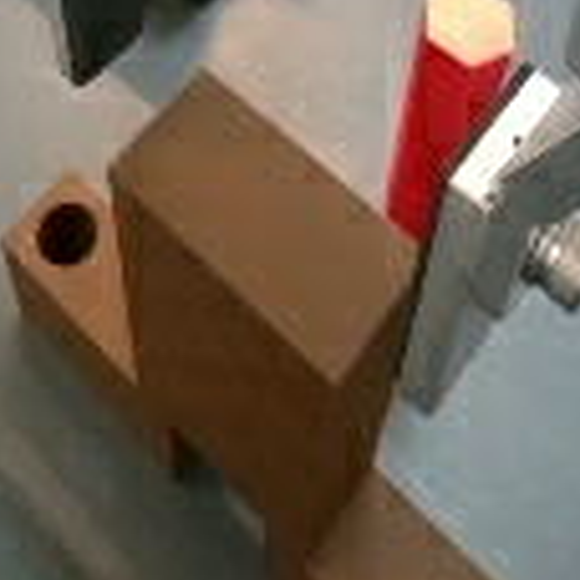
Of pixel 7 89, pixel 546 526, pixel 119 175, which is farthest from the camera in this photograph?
pixel 7 89

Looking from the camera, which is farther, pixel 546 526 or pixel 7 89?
pixel 7 89

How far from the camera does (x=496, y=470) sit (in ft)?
0.82

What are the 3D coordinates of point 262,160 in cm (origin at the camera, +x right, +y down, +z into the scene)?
(-0.6, -2.0, 16.5)

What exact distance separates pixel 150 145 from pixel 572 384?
164 millimetres

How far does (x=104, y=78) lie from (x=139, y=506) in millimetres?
139

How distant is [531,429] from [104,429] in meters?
0.14

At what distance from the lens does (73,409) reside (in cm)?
24.9

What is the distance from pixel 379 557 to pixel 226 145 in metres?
0.09

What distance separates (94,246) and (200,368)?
0.306ft

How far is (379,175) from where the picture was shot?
301 mm

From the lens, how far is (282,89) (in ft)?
1.04

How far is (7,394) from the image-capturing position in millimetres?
250

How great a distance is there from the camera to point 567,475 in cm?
25.3

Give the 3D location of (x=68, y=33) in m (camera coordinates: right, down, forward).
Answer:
(-0.043, -0.037, 0.153)

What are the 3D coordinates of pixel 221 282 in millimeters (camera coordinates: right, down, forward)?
(-14, -1, 154)

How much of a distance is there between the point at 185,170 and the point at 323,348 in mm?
41

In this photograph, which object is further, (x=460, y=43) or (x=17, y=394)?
(x=17, y=394)

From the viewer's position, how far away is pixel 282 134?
169mm

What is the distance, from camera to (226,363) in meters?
0.17

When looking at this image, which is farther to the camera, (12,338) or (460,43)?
(12,338)

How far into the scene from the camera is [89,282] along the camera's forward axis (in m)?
0.23

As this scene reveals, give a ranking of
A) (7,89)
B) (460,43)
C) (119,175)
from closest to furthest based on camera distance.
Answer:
(119,175), (460,43), (7,89)
